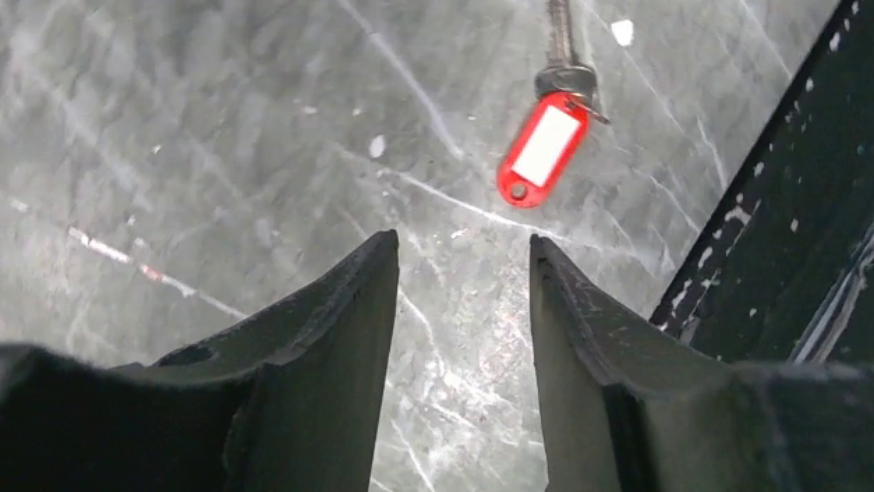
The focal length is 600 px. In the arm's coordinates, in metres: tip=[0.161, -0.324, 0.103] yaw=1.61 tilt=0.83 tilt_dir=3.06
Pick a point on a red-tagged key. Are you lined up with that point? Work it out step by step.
Red-tagged key: pixel (552, 134)
Going straight down, the gripper lands at: (444, 202)
Gap right in the image ~ 0.042 m
Gap up in the image ~ 0.026 m
Image right, in the arm's axes = (cos(yaw), sin(yaw)) = (cos(1.61), sin(1.61)) = (-0.039, 0.999)
Image up, in the arm's axes = (-sin(yaw), cos(yaw)) = (-0.999, -0.039)
Move = gap right * image right + gap up * image up = 0.042 * (-0.039, 0.999) + 0.026 * (-0.999, -0.039) = (-0.028, 0.041) m
Target = tip + move = (0.161, -0.324) + (-0.028, 0.041) = (0.133, -0.283) m
Distance to move = sqrt((-0.028)**2 + 0.041**2) = 0.050 m
Lined up (within 0.02 m)? 0.050 >= 0.02, so no
